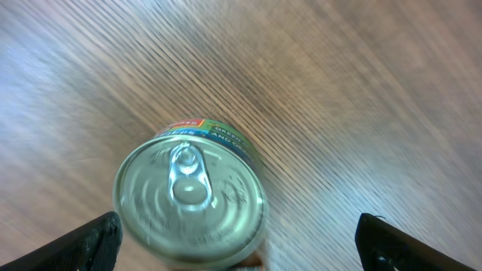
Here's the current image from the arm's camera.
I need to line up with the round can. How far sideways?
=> Just about 0.9 in to the left.
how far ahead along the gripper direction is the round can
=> 1.0 in forward.
